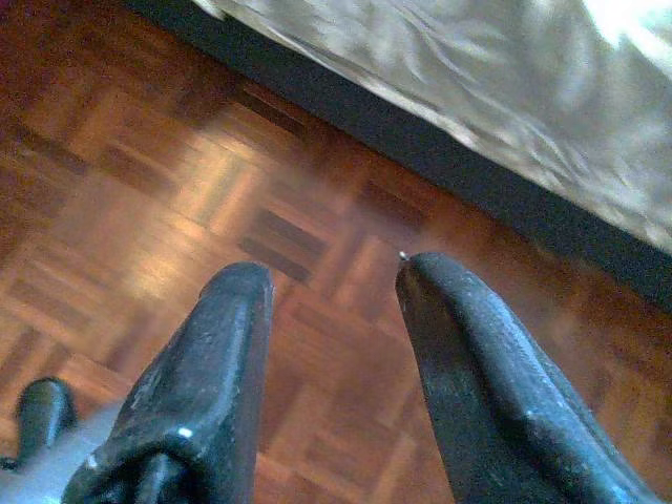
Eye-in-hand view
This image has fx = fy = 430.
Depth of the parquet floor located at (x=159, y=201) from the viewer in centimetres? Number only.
67

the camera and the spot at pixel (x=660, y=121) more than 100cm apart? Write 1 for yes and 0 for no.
0

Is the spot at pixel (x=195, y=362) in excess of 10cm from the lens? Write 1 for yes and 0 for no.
0

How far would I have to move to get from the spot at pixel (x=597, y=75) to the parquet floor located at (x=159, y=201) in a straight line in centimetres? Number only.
60

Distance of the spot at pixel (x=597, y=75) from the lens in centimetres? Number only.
37

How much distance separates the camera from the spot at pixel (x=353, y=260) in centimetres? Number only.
69

